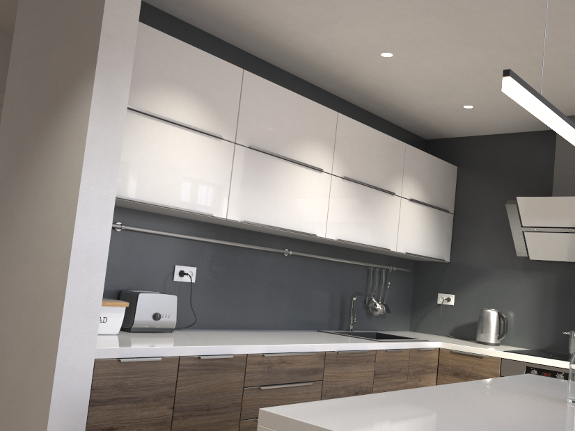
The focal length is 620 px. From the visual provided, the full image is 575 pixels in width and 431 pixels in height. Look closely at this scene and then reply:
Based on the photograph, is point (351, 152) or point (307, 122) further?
point (351, 152)

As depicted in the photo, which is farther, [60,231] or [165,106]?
[165,106]

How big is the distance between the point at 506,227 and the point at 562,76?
1494 millimetres

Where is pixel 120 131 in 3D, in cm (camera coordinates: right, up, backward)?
(-64, 32, -239)

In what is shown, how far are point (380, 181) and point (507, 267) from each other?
1303 millimetres

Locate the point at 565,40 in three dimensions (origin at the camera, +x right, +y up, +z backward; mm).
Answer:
(1385, 872, -3052)

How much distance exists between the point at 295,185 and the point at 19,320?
5.52 ft

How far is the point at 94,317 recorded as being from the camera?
2311 mm

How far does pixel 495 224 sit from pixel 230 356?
9.17 feet

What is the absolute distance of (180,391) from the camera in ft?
8.57

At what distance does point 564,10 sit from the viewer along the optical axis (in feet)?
9.00

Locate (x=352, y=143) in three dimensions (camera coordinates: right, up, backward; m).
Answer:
(0.42, 0.46, -3.98)

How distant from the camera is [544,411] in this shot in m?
1.89

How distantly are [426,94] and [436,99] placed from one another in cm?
13

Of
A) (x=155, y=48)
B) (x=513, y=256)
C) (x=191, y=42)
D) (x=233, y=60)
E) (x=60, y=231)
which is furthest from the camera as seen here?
(x=513, y=256)

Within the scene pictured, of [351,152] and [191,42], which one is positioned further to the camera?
[351,152]

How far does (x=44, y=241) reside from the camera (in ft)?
7.81

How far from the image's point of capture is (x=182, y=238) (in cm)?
337

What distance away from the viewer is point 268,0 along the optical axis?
118 inches

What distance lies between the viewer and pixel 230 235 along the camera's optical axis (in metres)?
3.63

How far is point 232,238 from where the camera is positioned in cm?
364

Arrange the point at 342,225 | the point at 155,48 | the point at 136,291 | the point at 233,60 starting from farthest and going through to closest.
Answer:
the point at 342,225, the point at 233,60, the point at 136,291, the point at 155,48

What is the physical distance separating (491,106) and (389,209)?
3.24 feet
